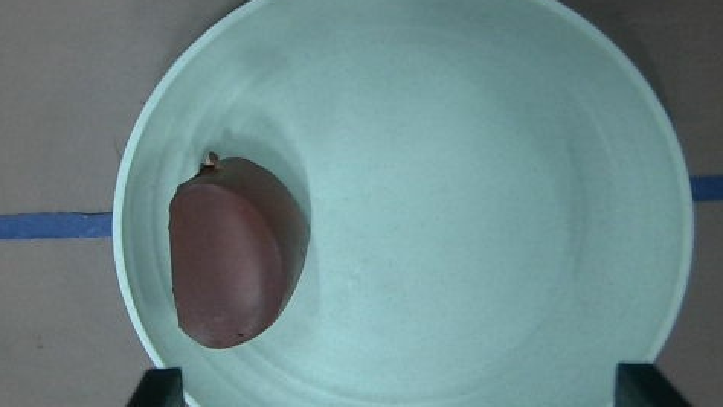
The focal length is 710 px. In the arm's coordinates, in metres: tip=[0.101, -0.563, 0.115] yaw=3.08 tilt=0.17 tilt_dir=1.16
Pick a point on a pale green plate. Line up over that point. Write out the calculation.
Pale green plate: at (482, 165)
Going straight down, the gripper lands at: (389, 207)
Offset right in the image ≈ 0.033 m
Offset up in the image ≈ 0.017 m
Image right, in the arm's axes = (cos(yaw), sin(yaw)) = (cos(3.08), sin(3.08)) = (-0.998, 0.062)
Image up, in the arm's axes = (-sin(yaw), cos(yaw)) = (-0.062, -0.998)
Move = offset right * image right + offset up * image up = 0.033 * (-0.998, 0.062) + 0.017 * (-0.062, -0.998) = (-0.034, -0.015) m
New position = tip + move = (0.101, -0.563) + (-0.034, -0.015) = (0.067, -0.578) m
Length of the move = sqrt((-0.034)^2 + (-0.015)^2) = 0.037 m
Already lined up (within 0.02 m)? 0.037 >= 0.02, so no
